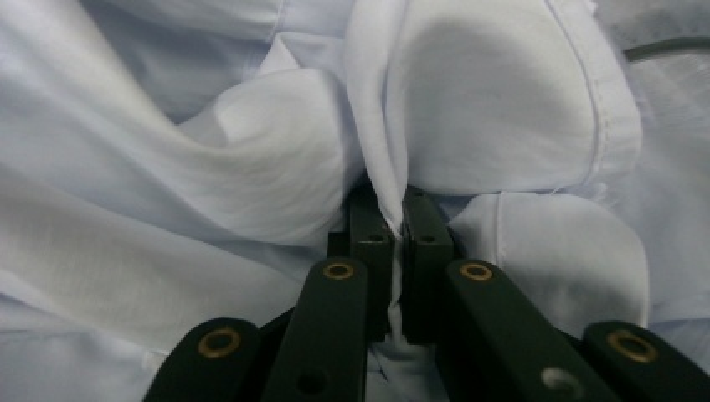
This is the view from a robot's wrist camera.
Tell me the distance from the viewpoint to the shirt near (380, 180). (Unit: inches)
3.7 inches
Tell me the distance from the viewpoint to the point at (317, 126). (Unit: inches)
4.0 inches
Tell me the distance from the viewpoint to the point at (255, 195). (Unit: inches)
4.1 inches
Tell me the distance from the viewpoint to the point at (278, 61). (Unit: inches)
4.3 inches
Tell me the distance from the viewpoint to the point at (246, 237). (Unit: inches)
4.2 inches
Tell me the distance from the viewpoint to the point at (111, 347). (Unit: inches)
3.9 inches
